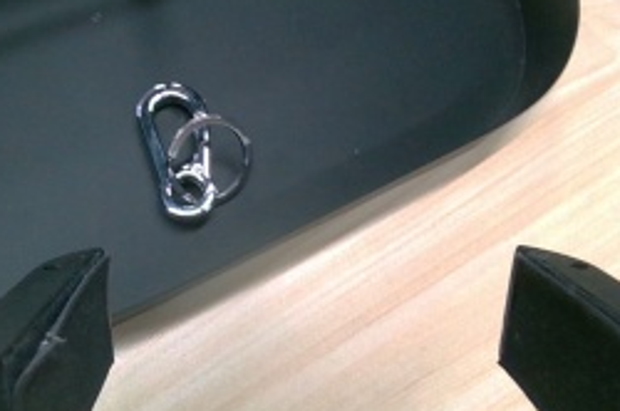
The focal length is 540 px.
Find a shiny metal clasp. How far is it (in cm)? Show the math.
Position in the image: (192, 194)
Endpoints: (152, 160), (242, 133)
Size in the image = √((242 - 152)² + (160 - 133)²) = 94 px
True size ≈ 3.4 cm
Distance = focal length · true size / size in the image = 540 · 3.4 / 94 = 19.5 cm
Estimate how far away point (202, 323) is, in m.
0.173
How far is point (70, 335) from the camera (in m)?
0.079
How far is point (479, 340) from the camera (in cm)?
19.5
